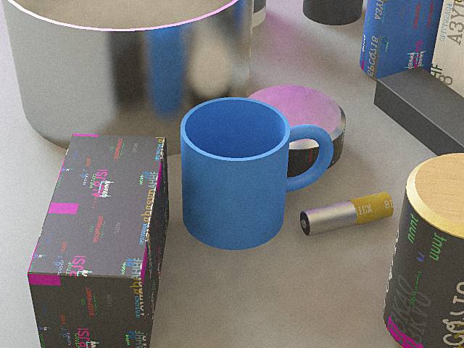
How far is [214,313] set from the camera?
533 millimetres

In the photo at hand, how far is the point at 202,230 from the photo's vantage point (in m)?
0.577

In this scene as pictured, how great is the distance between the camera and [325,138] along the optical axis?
1.914 feet

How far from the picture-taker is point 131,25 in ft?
2.609

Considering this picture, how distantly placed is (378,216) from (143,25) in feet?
1.060

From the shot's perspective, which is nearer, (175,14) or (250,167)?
(250,167)

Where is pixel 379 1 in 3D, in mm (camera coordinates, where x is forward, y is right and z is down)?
(705, 124, -145)

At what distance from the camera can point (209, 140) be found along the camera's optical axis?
0.601 metres

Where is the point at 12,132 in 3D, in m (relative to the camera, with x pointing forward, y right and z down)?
(0.682, -0.178, -0.034)

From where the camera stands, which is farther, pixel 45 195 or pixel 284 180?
pixel 45 195

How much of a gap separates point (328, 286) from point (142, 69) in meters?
0.203

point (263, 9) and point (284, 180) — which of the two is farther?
point (263, 9)

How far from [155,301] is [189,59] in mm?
183

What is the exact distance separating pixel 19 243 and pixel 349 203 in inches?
9.09

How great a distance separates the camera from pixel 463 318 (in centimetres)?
47.2

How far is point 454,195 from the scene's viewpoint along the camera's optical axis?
0.457 meters

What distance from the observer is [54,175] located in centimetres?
63.9
